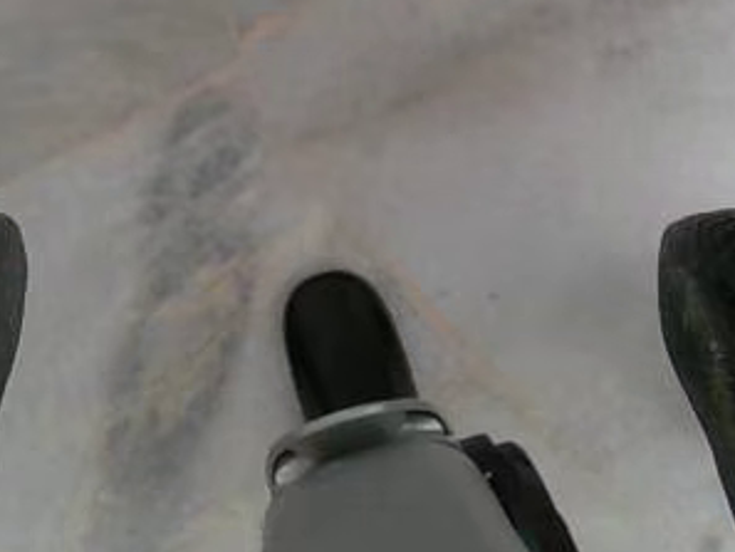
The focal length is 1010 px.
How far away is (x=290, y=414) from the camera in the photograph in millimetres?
652

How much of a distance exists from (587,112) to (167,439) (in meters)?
0.340

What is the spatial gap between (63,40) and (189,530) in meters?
0.326

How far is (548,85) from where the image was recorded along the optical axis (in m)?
0.647

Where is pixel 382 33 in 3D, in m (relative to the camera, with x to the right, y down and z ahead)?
(0.009, -0.154, 0.640)

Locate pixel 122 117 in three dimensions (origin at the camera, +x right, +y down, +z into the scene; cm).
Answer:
(-15.9, -10.1, 63.7)

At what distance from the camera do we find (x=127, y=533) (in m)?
0.654

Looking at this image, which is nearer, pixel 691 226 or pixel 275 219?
pixel 691 226

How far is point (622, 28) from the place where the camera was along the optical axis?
2.121 feet

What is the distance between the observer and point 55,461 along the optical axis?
65.0cm

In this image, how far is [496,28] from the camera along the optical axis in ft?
2.109

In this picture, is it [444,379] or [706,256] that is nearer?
[706,256]

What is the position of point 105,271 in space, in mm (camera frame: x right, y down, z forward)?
(-170, -2, 644)

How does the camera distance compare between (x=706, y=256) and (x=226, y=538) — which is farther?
(x=226, y=538)

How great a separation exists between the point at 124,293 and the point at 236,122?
13.2cm

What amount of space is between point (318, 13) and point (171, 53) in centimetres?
9.8

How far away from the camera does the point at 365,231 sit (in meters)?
0.647

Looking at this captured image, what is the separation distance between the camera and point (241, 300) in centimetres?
64.7

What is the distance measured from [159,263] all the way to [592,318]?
276mm

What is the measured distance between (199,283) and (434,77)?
20.0 cm

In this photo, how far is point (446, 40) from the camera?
642mm
